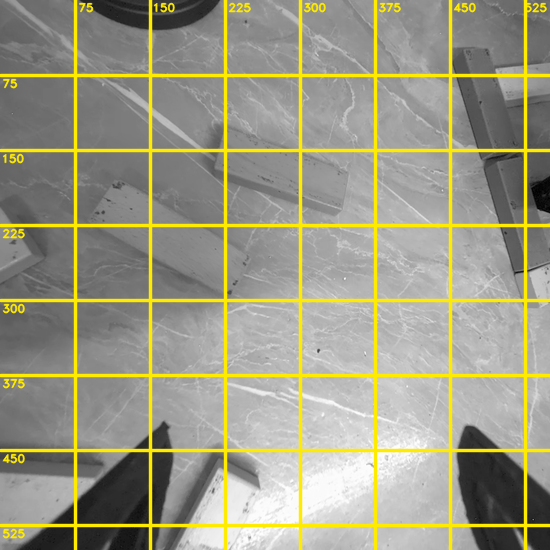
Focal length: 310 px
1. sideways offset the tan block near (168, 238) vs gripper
left by 3.4 inches
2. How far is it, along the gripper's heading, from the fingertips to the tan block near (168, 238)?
4.2 inches
